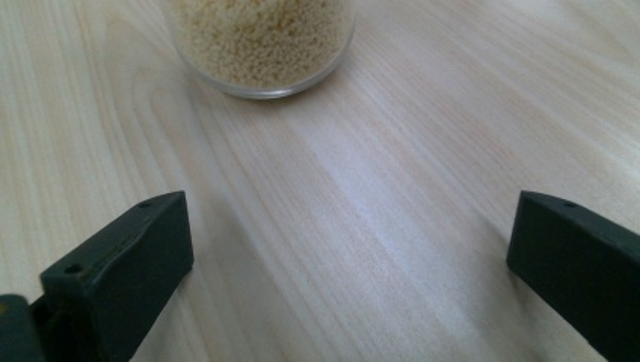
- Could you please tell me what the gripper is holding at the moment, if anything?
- Nothing; its jaws are empty.
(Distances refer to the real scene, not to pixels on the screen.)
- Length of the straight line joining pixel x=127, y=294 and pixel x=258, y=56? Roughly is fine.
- 107mm.
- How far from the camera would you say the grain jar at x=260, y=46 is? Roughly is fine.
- 136mm.
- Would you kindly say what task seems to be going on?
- Possibly reaching for a container of grains.
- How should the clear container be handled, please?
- Gently, keeping it upright to avoid spilling.
